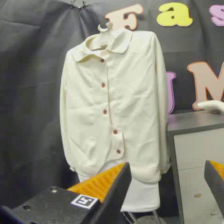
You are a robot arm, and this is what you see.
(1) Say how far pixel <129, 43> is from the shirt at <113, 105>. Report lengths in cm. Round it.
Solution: The distance from pixel <129, 43> to the shirt at <113, 105> is 25 cm.
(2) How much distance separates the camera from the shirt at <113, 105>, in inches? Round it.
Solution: The camera is separated from the shirt at <113, 105> by 20 in.
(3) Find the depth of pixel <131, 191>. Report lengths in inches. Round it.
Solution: Seen from the camera, pixel <131, 191> lies at a depth of 18 in.
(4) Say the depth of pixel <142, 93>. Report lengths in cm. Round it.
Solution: Seen from the camera, pixel <142, 93> lies at a depth of 46 cm.
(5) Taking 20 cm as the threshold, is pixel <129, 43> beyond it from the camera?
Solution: Yes
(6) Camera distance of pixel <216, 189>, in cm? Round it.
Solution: The distance between the lens and pixel <216, 189> is 8 cm.
